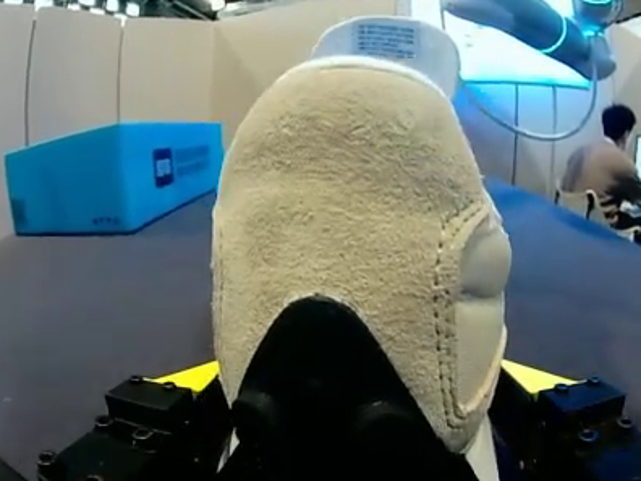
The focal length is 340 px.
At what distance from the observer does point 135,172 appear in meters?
0.40

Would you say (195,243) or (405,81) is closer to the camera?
(405,81)

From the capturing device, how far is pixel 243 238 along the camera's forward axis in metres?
0.07

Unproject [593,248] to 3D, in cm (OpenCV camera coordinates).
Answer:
(29.3, 1.0, 28.5)

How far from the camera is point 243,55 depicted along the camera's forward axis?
2411mm

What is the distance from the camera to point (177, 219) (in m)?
0.46

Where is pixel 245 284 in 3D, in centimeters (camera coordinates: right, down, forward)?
(-1.5, 0.9, 6.7)

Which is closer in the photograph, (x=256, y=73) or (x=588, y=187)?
(x=588, y=187)

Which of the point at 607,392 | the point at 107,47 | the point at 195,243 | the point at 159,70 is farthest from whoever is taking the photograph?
the point at 159,70

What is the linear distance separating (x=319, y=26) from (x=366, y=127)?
8.430ft

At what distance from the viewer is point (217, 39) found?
8.024 ft

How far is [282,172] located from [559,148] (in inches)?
84.93

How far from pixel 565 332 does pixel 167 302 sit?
0.872 feet

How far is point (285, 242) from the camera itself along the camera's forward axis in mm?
64

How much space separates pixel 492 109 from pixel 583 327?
2.04 meters

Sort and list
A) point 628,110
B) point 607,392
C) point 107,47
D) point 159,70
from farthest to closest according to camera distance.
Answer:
1. point 159,70
2. point 107,47
3. point 628,110
4. point 607,392

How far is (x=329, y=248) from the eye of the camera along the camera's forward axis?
0.202ft

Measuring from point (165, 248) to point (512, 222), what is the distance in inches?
16.43

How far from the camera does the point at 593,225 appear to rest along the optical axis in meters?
0.36

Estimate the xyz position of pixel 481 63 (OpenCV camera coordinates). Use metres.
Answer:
(0.862, -0.986, 1.559)

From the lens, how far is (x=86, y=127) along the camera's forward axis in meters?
1.83

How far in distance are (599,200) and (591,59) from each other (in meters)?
1.40

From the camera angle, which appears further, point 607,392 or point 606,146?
point 606,146
